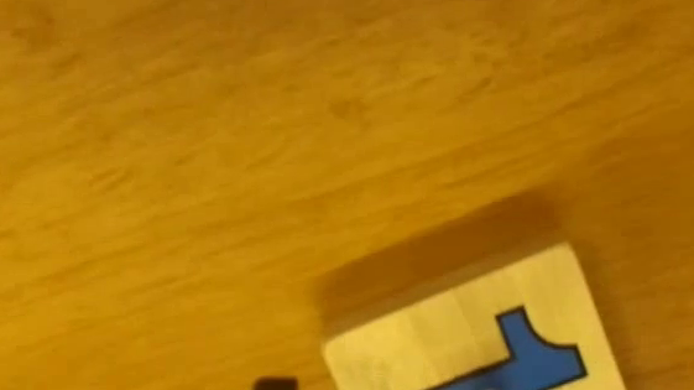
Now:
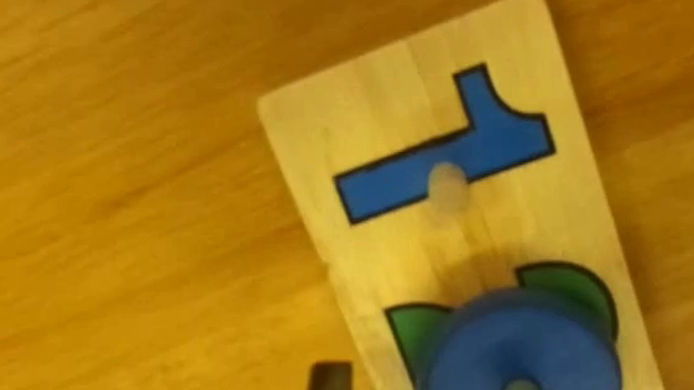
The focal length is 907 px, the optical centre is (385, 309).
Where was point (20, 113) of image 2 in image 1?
[164, 325]
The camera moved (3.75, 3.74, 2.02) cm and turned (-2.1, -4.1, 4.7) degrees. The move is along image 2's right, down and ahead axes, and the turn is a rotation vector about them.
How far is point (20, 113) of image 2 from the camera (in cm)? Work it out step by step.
Same point in image 1: (164, 325)
Lens distortion: small
Without the rotation = (164, 325) rotated by (2.1, 4.1, -4.7) degrees = (232, 307)
Shift in x = 232 - 20 = 212 px
Pixels from centre = 232 - 385 = -153 px
Depth = (focal length * move right - pixels from centre * move ahead) / shift = (907 * 3.75 - (-153) * 2.02) / 212 = (3401.25 - (-309.06)) / 212 = 3710.31 / 212 = 17.5 cm
